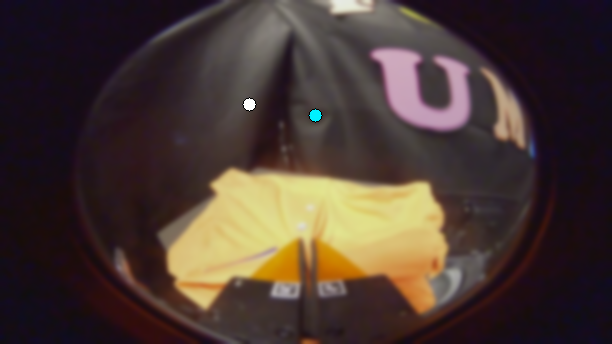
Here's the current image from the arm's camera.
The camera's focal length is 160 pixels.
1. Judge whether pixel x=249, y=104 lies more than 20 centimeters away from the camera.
yep
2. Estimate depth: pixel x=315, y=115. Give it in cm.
48.1 centimeters
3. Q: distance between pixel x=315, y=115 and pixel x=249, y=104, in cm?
22.3 centimeters
